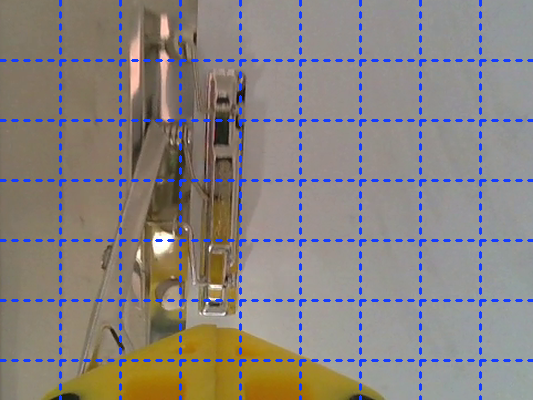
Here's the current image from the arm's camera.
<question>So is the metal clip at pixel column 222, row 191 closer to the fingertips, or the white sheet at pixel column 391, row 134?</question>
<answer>the metal clip</answer>
